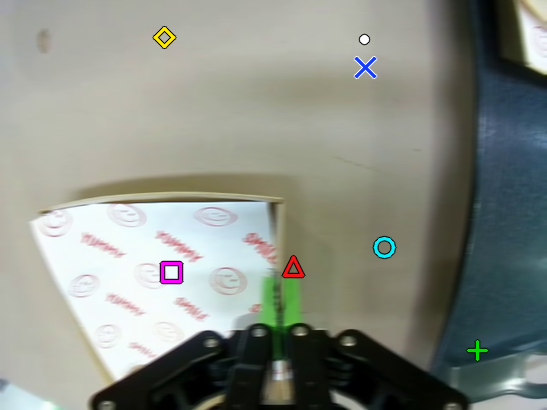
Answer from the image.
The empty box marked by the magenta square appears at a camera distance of 16.0 cm.
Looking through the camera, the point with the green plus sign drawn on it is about 16.4 cm away.
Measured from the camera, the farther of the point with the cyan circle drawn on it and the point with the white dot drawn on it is the point with the cyan circle drawn on it.
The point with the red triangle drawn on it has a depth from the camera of 15.9 cm.
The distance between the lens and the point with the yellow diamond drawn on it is 12.7 cm.
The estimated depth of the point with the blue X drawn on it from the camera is 12.5 cm.
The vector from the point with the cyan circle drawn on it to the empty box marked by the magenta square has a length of 11.4 cm.
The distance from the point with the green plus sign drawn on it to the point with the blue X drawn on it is 19.0 cm.
